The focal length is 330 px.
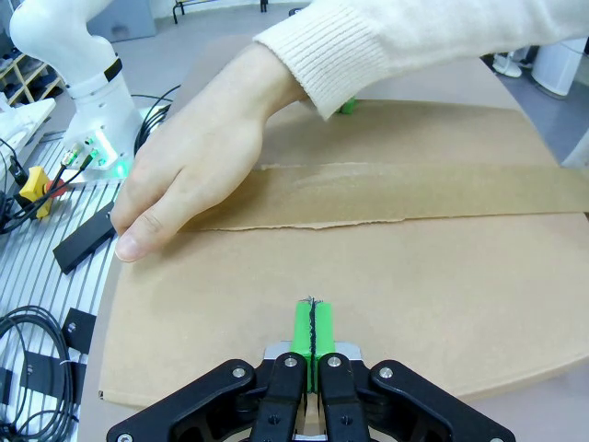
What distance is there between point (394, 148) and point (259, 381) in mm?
332

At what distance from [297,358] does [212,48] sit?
67.0 cm

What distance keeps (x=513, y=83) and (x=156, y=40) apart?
3.308 m

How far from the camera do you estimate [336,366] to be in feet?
0.332

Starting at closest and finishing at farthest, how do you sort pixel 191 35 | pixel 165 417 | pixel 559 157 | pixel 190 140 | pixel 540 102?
pixel 165 417 < pixel 190 140 < pixel 559 157 < pixel 540 102 < pixel 191 35

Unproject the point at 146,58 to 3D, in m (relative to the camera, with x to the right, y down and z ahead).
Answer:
(-1.304, -1.491, 2.464)

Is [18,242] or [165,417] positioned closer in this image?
[165,417]

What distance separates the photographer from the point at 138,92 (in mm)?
2091

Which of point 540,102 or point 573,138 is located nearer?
point 573,138

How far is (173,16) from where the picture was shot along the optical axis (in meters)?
3.098

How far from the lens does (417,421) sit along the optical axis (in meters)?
0.081

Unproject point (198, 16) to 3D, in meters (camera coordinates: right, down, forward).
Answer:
(-1.077, -2.356, 3.072)

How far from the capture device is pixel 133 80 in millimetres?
2225

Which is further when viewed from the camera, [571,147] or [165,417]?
[571,147]

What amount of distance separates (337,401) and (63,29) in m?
0.566

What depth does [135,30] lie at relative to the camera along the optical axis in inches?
109.55

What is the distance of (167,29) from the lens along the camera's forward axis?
9.455ft

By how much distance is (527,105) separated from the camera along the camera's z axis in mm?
2029

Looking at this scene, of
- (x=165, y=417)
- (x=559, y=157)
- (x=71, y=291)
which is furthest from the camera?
(x=559, y=157)

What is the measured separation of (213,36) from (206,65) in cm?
258.4

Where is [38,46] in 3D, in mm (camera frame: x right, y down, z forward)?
(-387, -273, 336)

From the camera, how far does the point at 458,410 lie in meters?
0.073

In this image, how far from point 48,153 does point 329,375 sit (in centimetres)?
90.0
